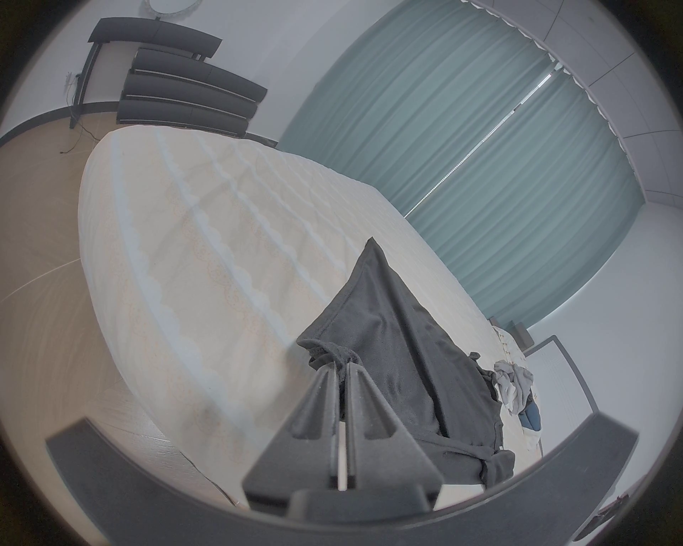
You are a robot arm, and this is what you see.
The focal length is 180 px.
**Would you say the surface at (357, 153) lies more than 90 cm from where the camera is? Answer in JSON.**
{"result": true}

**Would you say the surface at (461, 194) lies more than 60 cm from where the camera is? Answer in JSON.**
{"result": true}

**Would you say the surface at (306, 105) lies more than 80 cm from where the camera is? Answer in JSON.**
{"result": true}

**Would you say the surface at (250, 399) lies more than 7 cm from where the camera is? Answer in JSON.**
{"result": true}

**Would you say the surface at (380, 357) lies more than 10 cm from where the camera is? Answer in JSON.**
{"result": true}

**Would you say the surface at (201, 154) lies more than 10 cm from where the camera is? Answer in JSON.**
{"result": true}

